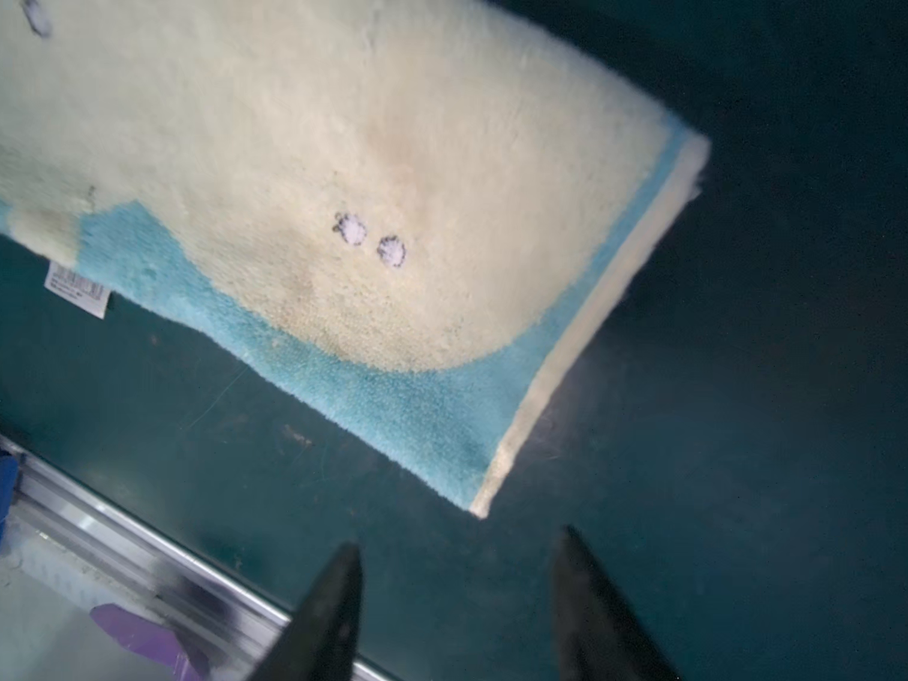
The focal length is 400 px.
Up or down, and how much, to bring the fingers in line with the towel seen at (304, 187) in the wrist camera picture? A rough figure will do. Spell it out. Seven centimetres up.
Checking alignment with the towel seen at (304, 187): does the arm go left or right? Left.
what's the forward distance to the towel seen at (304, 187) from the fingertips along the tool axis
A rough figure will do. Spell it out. Seven centimetres.
